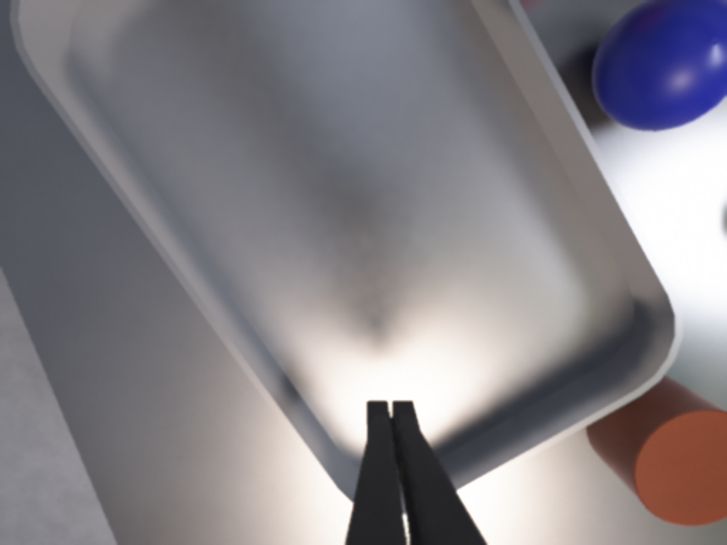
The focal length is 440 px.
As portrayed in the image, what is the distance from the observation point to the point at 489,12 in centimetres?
15.2

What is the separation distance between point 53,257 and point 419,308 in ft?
0.499

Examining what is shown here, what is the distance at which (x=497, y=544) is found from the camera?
0.199 metres

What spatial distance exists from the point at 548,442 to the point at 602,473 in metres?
0.055

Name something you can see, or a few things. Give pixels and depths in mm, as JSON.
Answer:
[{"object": "tray", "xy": [372, 212], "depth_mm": 172}, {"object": "ball", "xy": [663, 64], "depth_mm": 129}, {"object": "cylinder", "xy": [668, 452], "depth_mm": 154}]

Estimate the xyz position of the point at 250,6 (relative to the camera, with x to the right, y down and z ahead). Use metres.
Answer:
(-0.042, -0.098, 0.160)

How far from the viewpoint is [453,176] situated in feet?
0.557

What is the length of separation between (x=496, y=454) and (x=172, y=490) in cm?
14.3

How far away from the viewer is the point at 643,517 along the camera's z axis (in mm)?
197

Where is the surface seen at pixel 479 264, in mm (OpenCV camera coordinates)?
(47, -3, 175)

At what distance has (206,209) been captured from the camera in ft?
0.566

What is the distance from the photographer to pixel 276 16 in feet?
0.528

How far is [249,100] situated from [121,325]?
0.352 ft

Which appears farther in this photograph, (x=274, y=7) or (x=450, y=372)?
(x=450, y=372)

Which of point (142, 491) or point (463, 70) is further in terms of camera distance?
point (142, 491)

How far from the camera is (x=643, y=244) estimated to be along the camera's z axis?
150 millimetres

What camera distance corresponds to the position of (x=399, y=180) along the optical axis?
0.170 m
